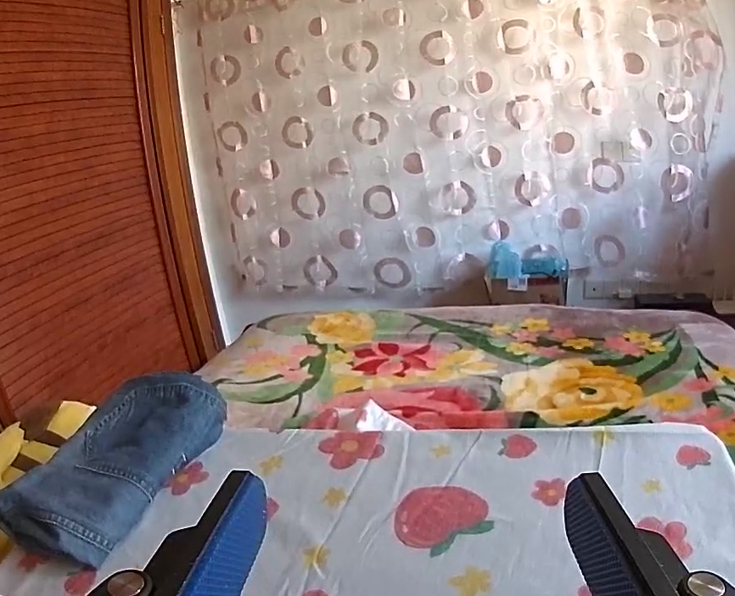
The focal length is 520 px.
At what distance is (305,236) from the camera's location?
2320 mm

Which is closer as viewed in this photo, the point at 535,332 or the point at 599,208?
the point at 535,332

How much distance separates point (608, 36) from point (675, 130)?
0.449 metres

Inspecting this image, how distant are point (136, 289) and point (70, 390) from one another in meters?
0.334

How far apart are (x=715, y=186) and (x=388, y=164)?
1351 mm

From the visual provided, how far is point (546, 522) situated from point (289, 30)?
6.984 feet

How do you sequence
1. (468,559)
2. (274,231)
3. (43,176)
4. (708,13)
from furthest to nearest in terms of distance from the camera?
1. (274,231)
2. (708,13)
3. (43,176)
4. (468,559)

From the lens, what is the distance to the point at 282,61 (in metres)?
2.067

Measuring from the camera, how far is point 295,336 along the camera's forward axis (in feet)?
4.998

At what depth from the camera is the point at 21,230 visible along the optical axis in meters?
0.911

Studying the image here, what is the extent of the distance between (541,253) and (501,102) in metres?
0.632

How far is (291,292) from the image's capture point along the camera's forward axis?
7.941ft

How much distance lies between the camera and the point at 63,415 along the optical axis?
0.773 metres

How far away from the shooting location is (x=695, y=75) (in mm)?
1686

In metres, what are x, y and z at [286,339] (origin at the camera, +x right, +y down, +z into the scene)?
(-0.231, 0.116, 1.510)

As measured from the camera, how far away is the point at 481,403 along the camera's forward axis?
107.6 centimetres

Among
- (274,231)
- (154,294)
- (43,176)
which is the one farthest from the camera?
(274,231)

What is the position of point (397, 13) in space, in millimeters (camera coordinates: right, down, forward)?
(98, -1132, 1909)

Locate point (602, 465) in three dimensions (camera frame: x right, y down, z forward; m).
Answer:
(0.218, 0.154, 0.447)

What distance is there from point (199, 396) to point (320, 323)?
1042mm

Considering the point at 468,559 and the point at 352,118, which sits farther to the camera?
the point at 352,118

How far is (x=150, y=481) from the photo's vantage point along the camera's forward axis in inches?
18.62

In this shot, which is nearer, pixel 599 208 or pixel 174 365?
pixel 174 365
